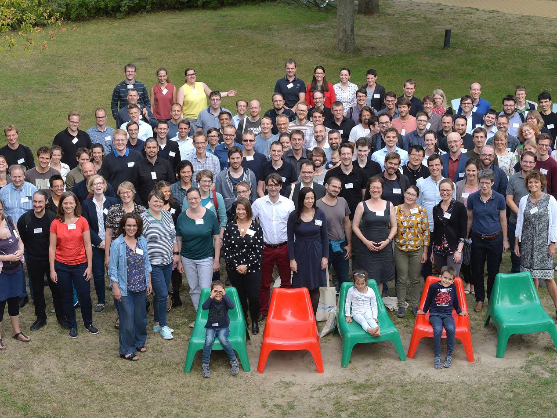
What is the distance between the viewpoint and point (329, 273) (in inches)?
366

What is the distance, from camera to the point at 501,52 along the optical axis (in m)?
19.5

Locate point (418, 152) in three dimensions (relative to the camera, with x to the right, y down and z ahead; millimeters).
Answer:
(1774, -719, 8621)

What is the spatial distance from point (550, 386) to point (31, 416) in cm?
477

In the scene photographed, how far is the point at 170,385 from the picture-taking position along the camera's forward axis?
6.59 m

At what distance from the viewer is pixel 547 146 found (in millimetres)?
8591

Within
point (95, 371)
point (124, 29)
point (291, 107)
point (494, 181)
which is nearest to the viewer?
point (95, 371)

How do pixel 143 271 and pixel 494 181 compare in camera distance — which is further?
pixel 494 181

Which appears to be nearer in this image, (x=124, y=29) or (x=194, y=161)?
(x=194, y=161)

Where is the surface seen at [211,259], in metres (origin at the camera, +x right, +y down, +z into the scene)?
(-0.76, 0.58, 7.75)

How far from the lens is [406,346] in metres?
7.31

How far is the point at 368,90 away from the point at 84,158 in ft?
17.5

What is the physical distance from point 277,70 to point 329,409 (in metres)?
13.4

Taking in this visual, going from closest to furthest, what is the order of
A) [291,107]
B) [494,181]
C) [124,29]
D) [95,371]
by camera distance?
[95,371] < [494,181] < [291,107] < [124,29]

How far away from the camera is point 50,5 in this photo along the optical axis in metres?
21.4

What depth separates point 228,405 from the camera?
6.26 metres

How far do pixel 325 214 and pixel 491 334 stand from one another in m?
2.29

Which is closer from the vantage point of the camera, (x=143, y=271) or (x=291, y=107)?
(x=143, y=271)

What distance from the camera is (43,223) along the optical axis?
738 cm

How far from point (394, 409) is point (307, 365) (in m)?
1.18

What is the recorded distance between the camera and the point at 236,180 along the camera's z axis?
28.1 ft

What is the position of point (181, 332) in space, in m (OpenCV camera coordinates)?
(-1.10, 1.40, 7.70)

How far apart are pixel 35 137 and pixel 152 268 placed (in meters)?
7.99
